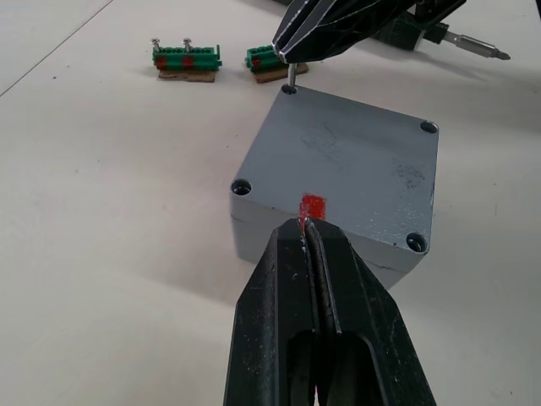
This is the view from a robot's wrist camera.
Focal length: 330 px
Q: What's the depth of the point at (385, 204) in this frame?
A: 4.9 inches.
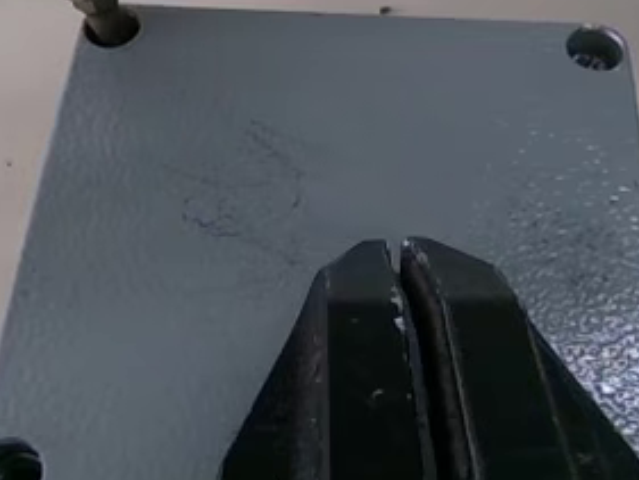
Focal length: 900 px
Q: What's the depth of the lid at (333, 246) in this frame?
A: 4.2 inches.
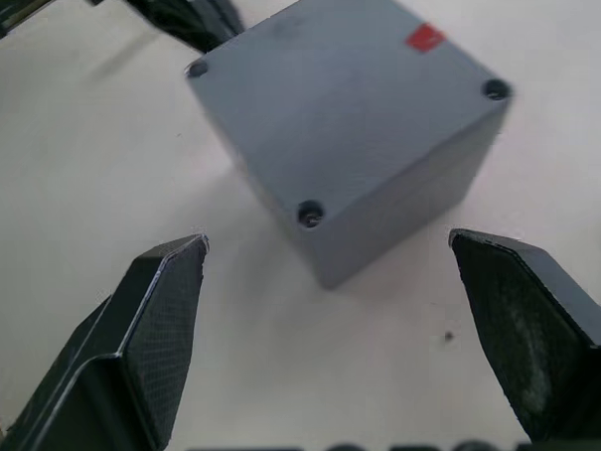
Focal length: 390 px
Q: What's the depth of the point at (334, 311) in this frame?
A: 5.8 inches.
